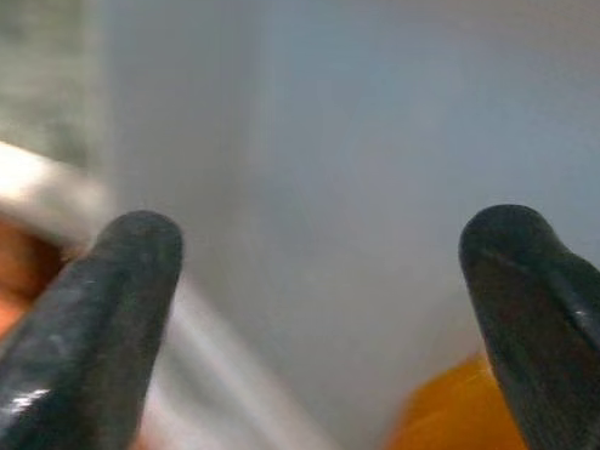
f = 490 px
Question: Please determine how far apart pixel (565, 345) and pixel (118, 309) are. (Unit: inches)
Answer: Approx. 2.4 in

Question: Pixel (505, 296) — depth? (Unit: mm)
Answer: Approx. 84 mm

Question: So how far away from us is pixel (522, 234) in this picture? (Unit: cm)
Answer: Approx. 8.6 cm

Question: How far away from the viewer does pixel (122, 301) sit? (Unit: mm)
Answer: Approx. 67 mm

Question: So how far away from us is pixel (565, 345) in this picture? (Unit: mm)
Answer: Approx. 69 mm

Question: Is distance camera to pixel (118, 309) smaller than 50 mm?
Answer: Nope

